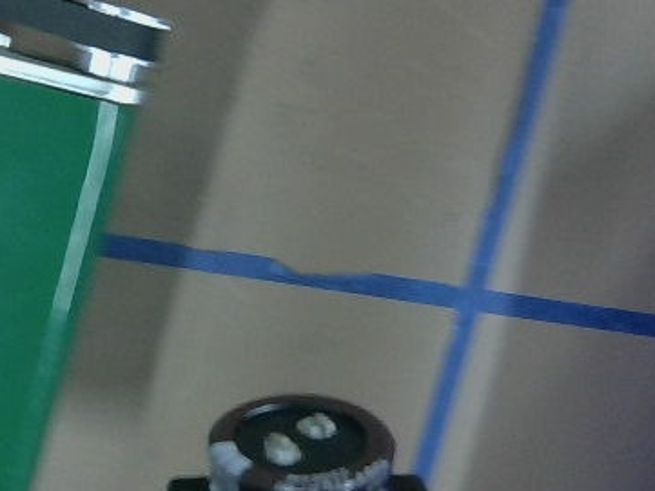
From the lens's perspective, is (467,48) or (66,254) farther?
(467,48)

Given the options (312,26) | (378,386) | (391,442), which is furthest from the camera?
(378,386)

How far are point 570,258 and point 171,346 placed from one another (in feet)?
0.541

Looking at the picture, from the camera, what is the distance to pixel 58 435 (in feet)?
1.095

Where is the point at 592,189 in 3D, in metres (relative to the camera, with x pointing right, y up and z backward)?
(0.104, 0.023, -0.345)

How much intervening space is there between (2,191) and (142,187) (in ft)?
0.256

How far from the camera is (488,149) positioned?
0.332 meters

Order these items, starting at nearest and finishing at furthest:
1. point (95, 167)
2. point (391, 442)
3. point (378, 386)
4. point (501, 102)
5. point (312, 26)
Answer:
point (391, 442)
point (95, 167)
point (312, 26)
point (501, 102)
point (378, 386)

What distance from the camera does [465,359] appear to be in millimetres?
358

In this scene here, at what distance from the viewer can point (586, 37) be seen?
326 millimetres

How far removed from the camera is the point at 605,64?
330mm

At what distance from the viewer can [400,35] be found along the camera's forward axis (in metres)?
0.313

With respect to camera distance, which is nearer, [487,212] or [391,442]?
[391,442]

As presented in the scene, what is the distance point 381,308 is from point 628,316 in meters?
0.104

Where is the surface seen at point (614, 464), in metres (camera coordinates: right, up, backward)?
(0.124, -0.096, -0.385)

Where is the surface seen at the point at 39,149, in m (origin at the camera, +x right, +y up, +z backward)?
(-0.083, 0.028, -0.234)

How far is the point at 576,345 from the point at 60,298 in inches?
8.60

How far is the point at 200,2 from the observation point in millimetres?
295

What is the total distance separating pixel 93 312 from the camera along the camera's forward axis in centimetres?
32.0

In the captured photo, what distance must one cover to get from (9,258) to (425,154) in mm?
162

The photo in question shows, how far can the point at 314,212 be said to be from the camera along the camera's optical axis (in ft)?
1.072

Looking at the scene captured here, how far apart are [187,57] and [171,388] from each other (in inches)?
5.21

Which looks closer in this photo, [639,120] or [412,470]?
[639,120]
